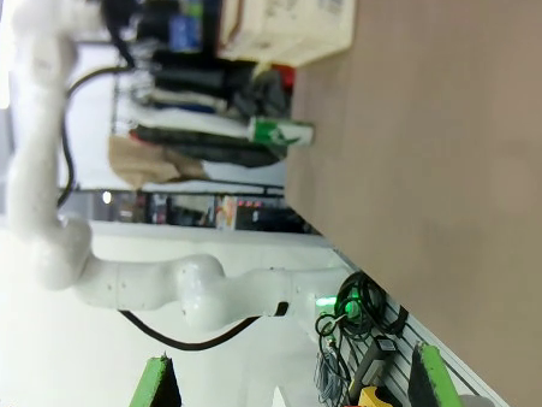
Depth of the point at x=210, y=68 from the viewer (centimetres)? 172.9cm
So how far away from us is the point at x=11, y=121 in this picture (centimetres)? 208.3cm
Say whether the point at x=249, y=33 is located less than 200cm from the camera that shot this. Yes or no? yes
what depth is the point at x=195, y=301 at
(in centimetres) 86.3cm
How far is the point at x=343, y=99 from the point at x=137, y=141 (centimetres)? 116.6cm
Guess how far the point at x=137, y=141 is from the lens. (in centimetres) 173.3cm
